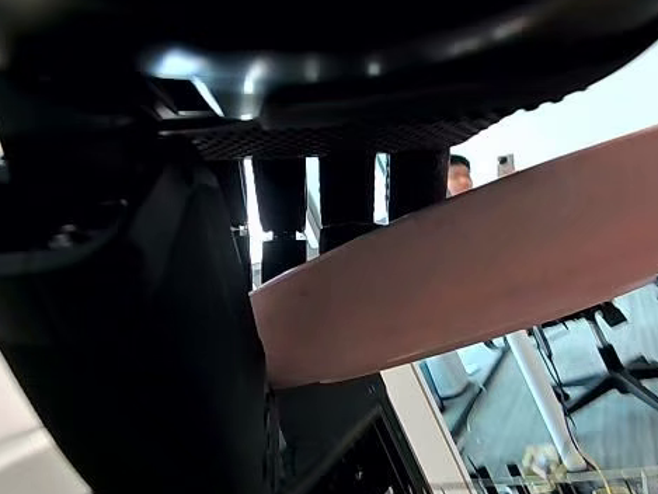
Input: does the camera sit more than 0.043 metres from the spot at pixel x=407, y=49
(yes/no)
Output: yes
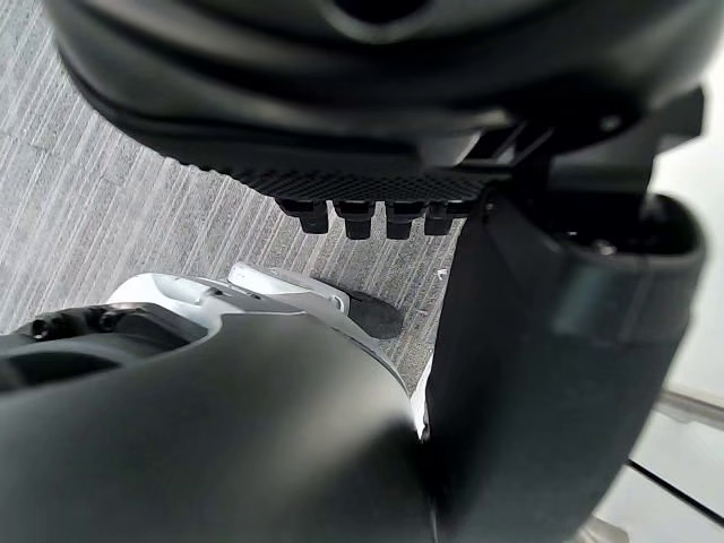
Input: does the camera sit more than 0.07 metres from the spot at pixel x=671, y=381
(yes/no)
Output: yes
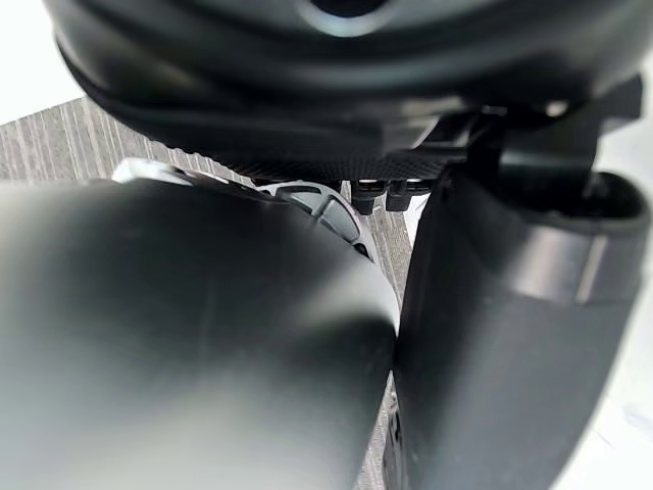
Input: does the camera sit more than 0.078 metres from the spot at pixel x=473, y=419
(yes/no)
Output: no
